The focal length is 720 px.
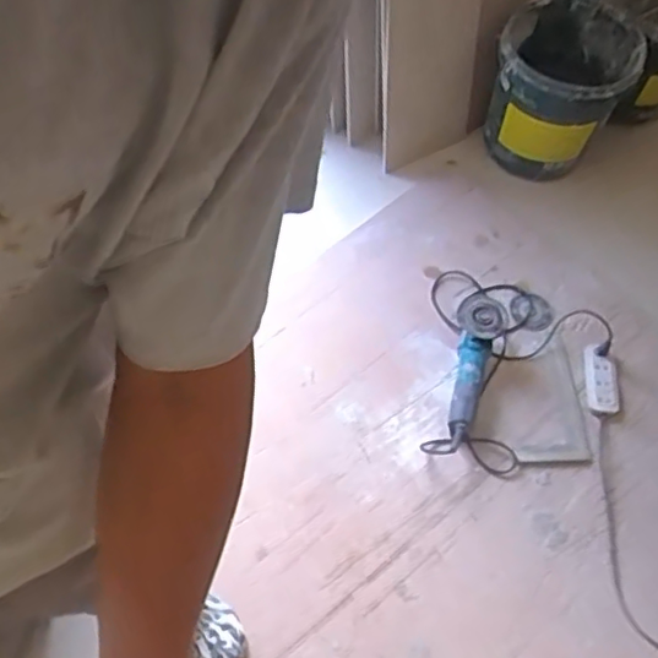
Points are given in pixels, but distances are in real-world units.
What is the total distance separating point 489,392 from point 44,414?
1228mm

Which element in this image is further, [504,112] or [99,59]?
[504,112]

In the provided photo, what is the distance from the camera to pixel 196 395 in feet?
1.308

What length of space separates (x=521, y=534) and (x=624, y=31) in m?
1.134

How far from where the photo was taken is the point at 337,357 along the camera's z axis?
152.1cm

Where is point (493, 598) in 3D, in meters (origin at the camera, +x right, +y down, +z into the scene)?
(0.295, 0.486, 1.302)

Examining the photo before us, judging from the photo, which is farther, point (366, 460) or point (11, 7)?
point (366, 460)

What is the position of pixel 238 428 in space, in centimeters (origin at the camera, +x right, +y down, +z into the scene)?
(-5.2, 5.7, 41.3)

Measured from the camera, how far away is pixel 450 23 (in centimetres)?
168.4

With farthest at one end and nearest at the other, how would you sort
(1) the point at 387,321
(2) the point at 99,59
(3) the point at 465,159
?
1. (3) the point at 465,159
2. (1) the point at 387,321
3. (2) the point at 99,59

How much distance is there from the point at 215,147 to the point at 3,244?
84 mm

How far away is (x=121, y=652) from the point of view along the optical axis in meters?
0.426

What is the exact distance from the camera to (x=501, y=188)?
1750 mm

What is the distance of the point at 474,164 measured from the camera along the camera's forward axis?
1.773 m

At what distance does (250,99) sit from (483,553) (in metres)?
1.245

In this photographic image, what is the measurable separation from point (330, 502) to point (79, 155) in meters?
1.214

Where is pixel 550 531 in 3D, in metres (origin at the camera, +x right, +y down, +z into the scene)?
(0.413, 0.378, 1.356)

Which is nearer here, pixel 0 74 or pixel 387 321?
pixel 0 74

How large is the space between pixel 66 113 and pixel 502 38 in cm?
157.3

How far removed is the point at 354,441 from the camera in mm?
1444

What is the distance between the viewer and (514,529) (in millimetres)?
1359

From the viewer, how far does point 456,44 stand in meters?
1.705

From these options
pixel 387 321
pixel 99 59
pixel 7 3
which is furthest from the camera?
pixel 387 321
